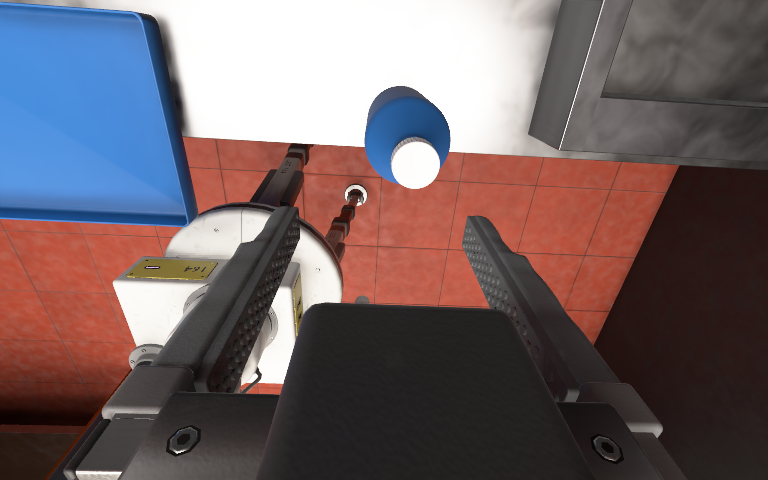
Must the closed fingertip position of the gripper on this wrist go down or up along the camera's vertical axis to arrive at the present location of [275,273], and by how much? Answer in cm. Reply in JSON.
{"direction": "down", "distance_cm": 1.9}

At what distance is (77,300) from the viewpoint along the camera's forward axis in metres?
1.694

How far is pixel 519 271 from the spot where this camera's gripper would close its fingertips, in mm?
70

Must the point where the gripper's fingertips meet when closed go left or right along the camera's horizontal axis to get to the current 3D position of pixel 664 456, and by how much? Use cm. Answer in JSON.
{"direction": "right", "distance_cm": 5.5}

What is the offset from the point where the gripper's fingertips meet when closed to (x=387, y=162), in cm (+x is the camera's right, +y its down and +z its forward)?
(0.4, -6.4, 14.3)

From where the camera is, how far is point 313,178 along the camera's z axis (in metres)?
1.423

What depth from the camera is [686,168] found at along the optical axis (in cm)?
139.2

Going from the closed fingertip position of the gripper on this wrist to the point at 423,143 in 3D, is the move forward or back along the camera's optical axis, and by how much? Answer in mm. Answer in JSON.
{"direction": "forward", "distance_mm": 89}

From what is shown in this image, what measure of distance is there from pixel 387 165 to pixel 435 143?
0.156 ft

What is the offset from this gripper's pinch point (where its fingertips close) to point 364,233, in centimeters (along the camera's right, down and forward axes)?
(-8.8, -2.3, 138.1)

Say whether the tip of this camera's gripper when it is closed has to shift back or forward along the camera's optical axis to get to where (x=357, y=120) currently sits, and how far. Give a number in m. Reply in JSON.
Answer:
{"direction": "forward", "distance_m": 0.290}

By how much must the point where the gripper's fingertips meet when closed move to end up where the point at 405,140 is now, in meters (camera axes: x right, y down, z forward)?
(0.018, -0.072, 0.101)

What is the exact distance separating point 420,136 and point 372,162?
6.2 cm

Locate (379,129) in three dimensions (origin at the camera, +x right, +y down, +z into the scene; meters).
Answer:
(-0.004, -0.101, 0.312)

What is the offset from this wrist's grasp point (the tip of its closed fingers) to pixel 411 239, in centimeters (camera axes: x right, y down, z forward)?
(12.7, 0.4, 140.0)

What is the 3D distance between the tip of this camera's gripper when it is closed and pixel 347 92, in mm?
333

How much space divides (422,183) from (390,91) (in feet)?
0.564

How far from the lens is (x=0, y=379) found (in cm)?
194.5

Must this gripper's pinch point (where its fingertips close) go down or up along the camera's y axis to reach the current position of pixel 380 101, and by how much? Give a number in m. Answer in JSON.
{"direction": "up", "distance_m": 0.138}

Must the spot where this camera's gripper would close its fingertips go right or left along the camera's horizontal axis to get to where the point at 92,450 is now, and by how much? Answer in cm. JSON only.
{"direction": "left", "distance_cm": 4.9}
